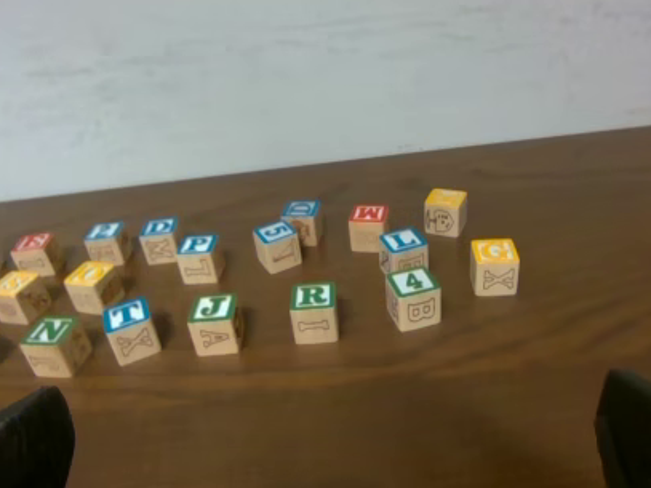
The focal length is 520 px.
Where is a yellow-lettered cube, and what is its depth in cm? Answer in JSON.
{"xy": [95, 287], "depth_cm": 39.7}
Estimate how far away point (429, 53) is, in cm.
56.1
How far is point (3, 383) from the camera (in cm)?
35.6
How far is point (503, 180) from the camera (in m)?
0.531
